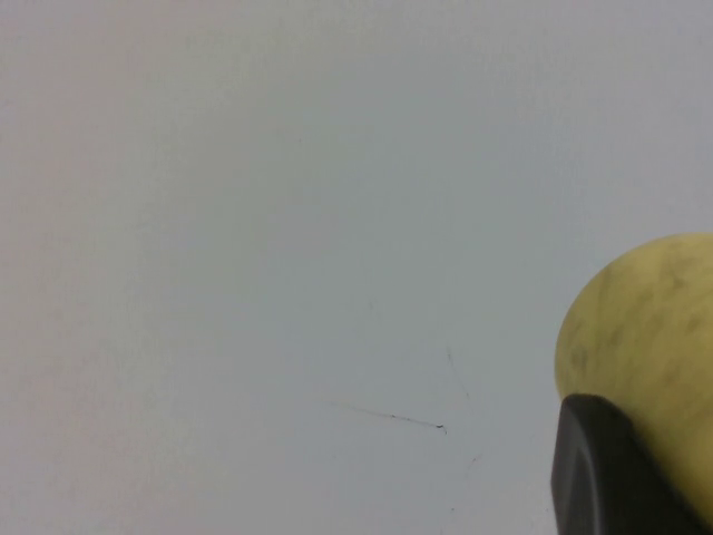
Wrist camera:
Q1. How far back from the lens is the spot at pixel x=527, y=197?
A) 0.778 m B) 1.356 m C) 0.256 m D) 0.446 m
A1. C

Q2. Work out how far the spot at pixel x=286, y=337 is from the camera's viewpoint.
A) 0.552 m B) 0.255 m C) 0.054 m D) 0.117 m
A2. B

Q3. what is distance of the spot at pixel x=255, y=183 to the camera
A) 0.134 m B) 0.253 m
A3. B

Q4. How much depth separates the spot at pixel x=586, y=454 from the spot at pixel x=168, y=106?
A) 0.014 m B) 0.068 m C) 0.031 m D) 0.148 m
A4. D

